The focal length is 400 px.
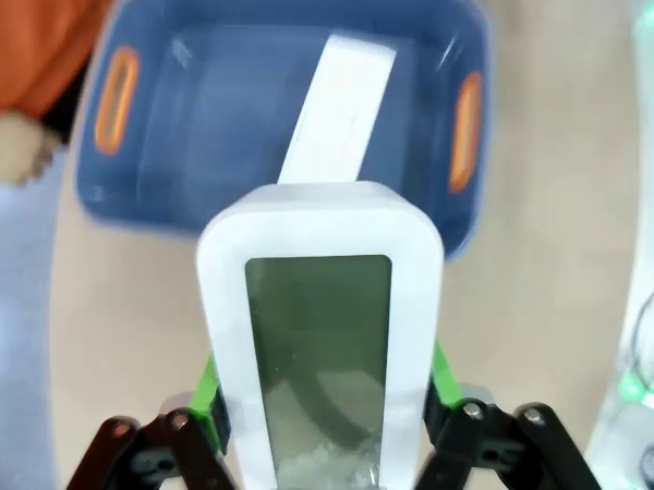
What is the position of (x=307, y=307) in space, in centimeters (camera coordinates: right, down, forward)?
(-0.5, 1.7, 10.8)

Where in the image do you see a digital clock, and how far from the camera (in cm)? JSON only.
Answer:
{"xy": [318, 355], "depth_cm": 11.2}

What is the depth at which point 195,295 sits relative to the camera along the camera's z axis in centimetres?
33.4

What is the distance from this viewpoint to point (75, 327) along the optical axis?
0.337 meters

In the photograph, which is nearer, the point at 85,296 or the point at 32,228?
the point at 85,296

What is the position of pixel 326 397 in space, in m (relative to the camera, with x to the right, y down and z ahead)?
(0.000, 0.048, 0.117)

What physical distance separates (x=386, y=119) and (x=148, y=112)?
0.212m

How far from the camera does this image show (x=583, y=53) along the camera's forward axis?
32.1 centimetres

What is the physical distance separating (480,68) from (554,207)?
16.1 cm

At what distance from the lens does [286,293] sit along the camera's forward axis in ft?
0.348

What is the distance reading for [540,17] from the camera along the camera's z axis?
0.322 metres

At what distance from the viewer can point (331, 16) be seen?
0.291m

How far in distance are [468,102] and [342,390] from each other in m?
0.227

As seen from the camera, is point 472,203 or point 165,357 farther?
point 165,357

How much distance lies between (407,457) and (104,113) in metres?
0.303

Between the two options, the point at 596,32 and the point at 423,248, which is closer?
the point at 423,248

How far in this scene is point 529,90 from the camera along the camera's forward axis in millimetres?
325

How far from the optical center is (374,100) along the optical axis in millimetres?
245
